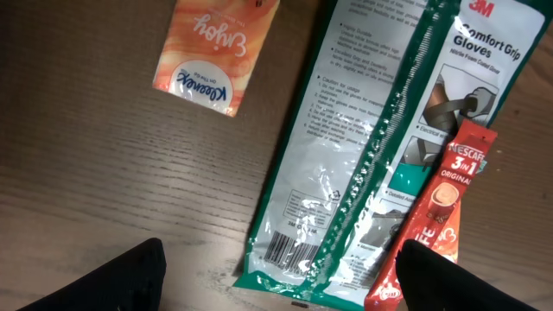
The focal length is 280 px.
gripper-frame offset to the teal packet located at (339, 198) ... 0.044 m right, then 0.043 m down, then 0.096 m forward.
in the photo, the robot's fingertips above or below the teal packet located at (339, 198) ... Below.
